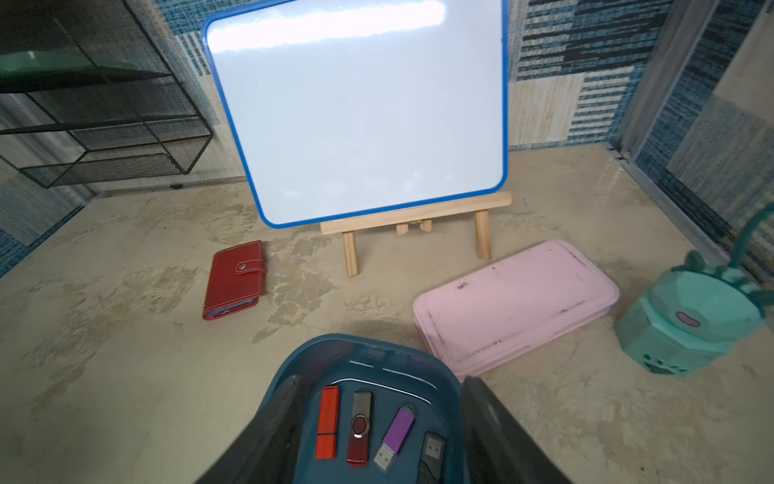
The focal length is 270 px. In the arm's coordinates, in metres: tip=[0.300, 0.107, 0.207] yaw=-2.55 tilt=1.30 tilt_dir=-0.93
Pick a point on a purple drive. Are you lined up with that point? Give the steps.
Purple drive: pixel (396, 435)
Where the gripper would land if lowered straight down: below the image
Offset right in the image ≈ -0.017 m
Offset up in the image ≈ 0.033 m
Image right, in the arm's axes = (cos(yaw), sin(yaw)) = (cos(-2.55), sin(-2.55)) = (-0.830, -0.558)
Image up, in the arm's axes = (-sin(yaw), cos(yaw)) = (0.558, -0.830)
Move = offset right · image right + offset up · image up = -0.017 · (-0.830, -0.558) + 0.033 · (0.558, -0.830) = (0.033, -0.018) m
Goal = tip + move = (0.300, 0.107) + (0.033, -0.018) = (0.333, 0.089) m
Length of the move = √(0.033² + (-0.018)²) = 0.038 m
Lined up (within 0.02 m)? 0.038 ≥ 0.02, so no
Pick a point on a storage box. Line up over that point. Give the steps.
Storage box: pixel (360, 346)
Where the gripper would land if lowered straight down: below the image
Offset right in the image ≈ -0.042 m
Offset up in the image ≈ 0.086 m
Image right, in the arm's axes = (cos(yaw), sin(yaw)) = (cos(-2.55), sin(-2.55)) = (-0.830, -0.558)
Image up, in the arm's axes = (-sin(yaw), cos(yaw)) = (0.558, -0.830)
Move = offset right · image right + offset up · image up = -0.042 · (-0.830, -0.558) + 0.086 · (0.558, -0.830) = (0.083, -0.048) m
Goal = tip + move = (0.300, 0.107) + (0.083, -0.048) = (0.383, 0.059) m
Length of the move = √(0.083² + (-0.048)²) = 0.096 m
Lined up before moving (within 0.02 m)? 0.096 ≥ 0.02, so no
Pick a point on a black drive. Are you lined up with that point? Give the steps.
Black drive: pixel (433, 450)
Where the gripper would land if lowered straight down: below the image
Offset right in the image ≈ 0.014 m
Offset up in the image ≈ 0.023 m
Image right, in the arm's axes = (cos(yaw), sin(yaw)) = (cos(-2.55), sin(-2.55)) = (-0.830, -0.558)
Image up, in the arm's axes = (-sin(yaw), cos(yaw)) = (0.558, -0.830)
Move = offset right · image right + offset up · image up = 0.014 · (-0.830, -0.558) + 0.023 · (0.558, -0.830) = (0.001, -0.027) m
Goal = tip + move = (0.300, 0.107) + (0.001, -0.027) = (0.301, 0.080) m
Length of the move = √(0.001² + (-0.027)²) = 0.027 m
Lined up (within 0.02 m)? 0.027 ≥ 0.02, so no
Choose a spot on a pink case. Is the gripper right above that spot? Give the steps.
Pink case: pixel (515, 301)
Where the gripper would land if lowered straight down: below the image
Offset right in the image ≈ 0.115 m
Offset up in the image ≈ 0.135 m
Image right, in the arm's axes = (cos(yaw), sin(yaw)) = (cos(-2.55), sin(-2.55)) = (-0.830, -0.558)
Image up, in the arm's axes = (-sin(yaw), cos(yaw)) = (0.558, -0.830)
Move = offset right · image right + offset up · image up = 0.115 · (-0.830, -0.558) + 0.135 · (0.558, -0.830) = (-0.020, -0.176) m
Goal = tip + move = (0.300, 0.107) + (-0.020, -0.176) = (0.280, -0.069) m
Length of the move = √((-0.020)² + (-0.176)²) = 0.177 m
Lined up (within 0.02 m)? 0.177 ≥ 0.02, so no
